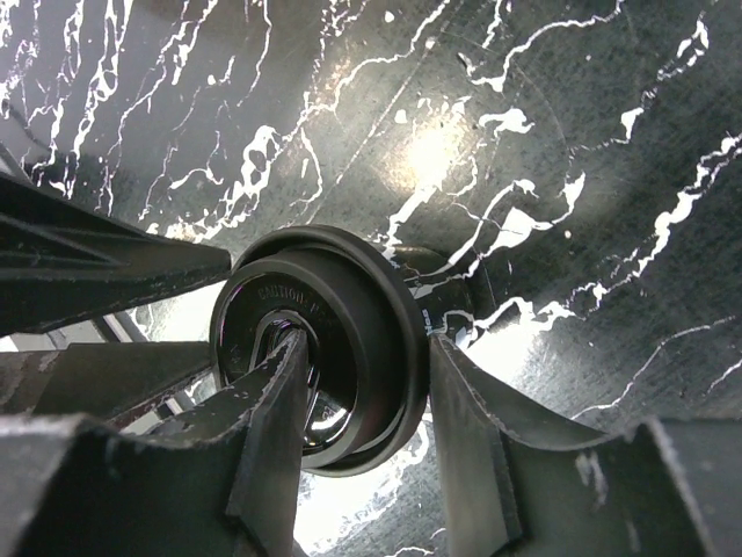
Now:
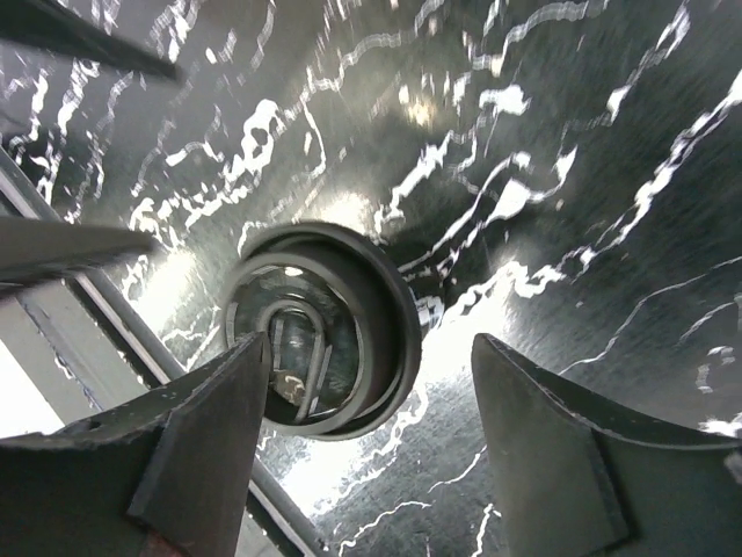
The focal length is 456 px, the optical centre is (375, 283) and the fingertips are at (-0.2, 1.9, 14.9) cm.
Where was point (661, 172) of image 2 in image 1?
[681, 200]
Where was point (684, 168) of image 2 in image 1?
[708, 196]
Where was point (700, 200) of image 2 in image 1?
[728, 232]
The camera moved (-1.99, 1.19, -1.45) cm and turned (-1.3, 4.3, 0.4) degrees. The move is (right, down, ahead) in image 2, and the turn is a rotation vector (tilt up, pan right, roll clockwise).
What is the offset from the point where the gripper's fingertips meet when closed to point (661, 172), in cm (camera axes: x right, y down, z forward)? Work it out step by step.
Same point in image 1: (681, 200)
Lens distortion: small
With the camera's turn undone = (681, 200) rotated by (1.3, -4.3, -0.4) degrees = (634, 191)
Parallax in x = 634 - 661 = -27 px
Pixels from centre = 634 - 375 = 259 px
Depth = (focal length × move right - pixels from centre × move ahead) / parallax = (456 × (-1.99) - 259 × (-1.45)) / (-27) = (-907.44 - (-375.55)) / (-27) = -531.89 / (-27) = 19.7 cm
Right of the camera ≈ 12.5 cm
Down from the camera ≈ -4.9 cm
From the fingertips = (right, down, depth) - fingertips = (12.5, -4.9, 19.7) - (-0.2, 1.9, 14.9) = (12.7, -6.8, 4.8) cm
Is that point where the fingertips would close? no
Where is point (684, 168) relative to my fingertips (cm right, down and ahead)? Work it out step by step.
Same point in image 1: (708, 196)
Lens distortion: small
With the camera's turn undone = (708, 196) rotated by (1.3, -4.3, -0.4) degrees = (659, 188)
Parallax in x = 659 - 684 = -25 px
Pixels from centre = 659 - 375 = 284 px
Depth = (focal length × move right - pixels from centre × move ahead) / parallax = (456 × (-1.99) - 284 × (-1.45)) / (-25) = (-907.44 - (-411.8)) / (-25) = -495.64 / (-25) = 19.8 cm
Right of the camera ≈ 13.6 cm
Down from the camera ≈ -5.0 cm
From the fingertips = (right, down, depth) - fingertips = (13.6, -5.0, 19.8) - (-0.2, 1.9, 14.9) = (13.8, -6.9, 4.9) cm
Is that point where the fingertips would close? no
